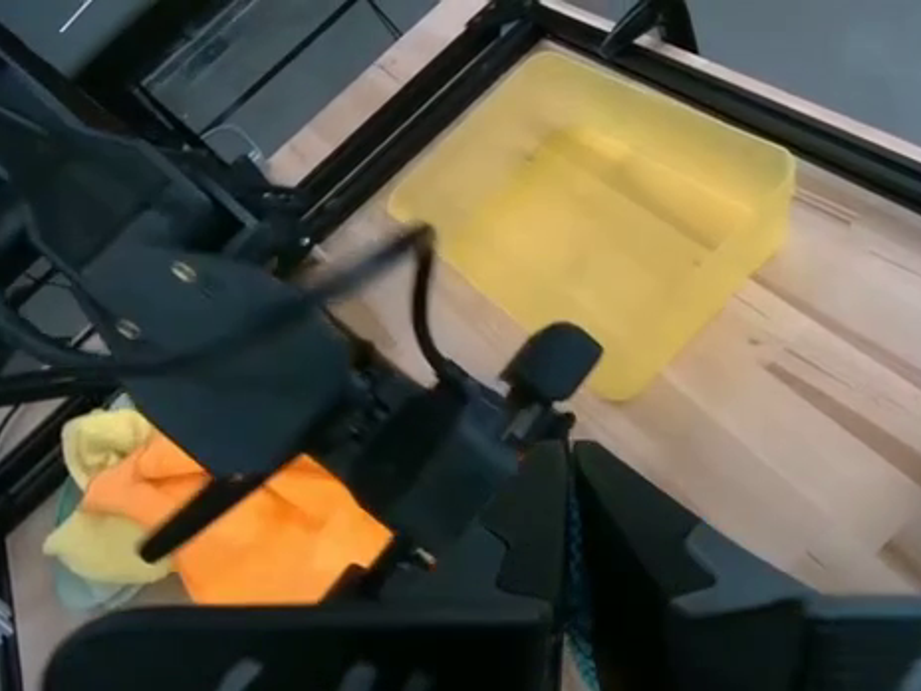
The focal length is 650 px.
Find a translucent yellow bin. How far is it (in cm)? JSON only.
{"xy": [604, 199], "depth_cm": 51.0}
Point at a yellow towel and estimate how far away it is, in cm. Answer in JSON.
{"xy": [96, 539], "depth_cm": 45.5}
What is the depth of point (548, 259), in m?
0.506
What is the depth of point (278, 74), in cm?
249.2
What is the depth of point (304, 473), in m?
0.478
